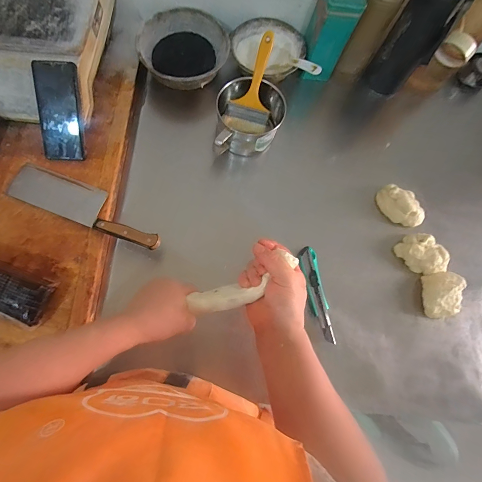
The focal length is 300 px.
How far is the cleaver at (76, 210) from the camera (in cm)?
54.1
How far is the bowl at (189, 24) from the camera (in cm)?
65.7
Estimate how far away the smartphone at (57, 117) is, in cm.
54.3
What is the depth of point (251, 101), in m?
0.58
